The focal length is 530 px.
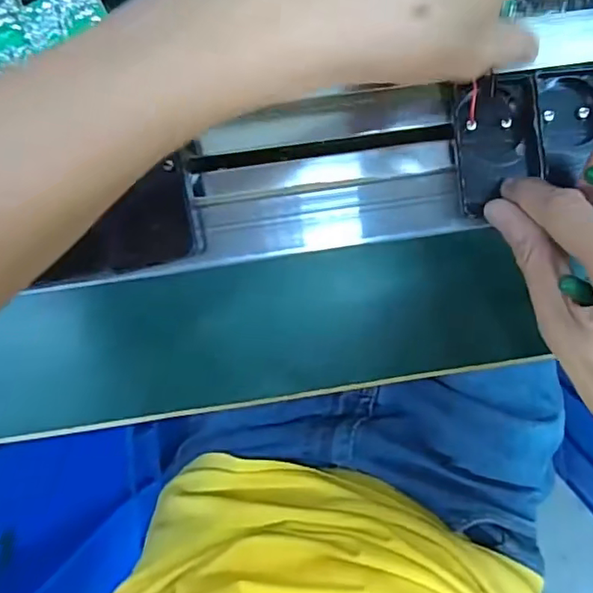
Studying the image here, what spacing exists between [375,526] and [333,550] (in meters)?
0.031

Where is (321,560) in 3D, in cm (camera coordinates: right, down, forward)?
(2.4, 16.5, 40.3)

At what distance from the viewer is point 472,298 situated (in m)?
0.350

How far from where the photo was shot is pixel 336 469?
47.1 cm

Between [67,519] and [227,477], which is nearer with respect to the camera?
[227,477]

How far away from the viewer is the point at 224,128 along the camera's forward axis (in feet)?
0.912

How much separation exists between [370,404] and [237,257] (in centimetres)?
23.1

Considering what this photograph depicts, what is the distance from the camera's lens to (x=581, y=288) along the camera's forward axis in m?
0.201

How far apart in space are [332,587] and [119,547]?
366mm

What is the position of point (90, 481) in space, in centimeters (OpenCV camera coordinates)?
(-19.8, 17.4, 66.0)

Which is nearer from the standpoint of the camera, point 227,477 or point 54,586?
point 227,477

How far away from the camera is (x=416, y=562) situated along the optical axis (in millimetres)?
405

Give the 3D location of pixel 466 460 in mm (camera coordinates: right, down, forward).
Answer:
(143, 126, 452)

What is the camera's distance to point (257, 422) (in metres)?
0.493

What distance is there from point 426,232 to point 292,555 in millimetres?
246

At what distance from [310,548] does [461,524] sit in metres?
0.121

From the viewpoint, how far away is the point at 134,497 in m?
0.732

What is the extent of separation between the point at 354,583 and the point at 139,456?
420mm

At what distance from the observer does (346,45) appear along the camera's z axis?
0.144 meters

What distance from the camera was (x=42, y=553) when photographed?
0.583 meters
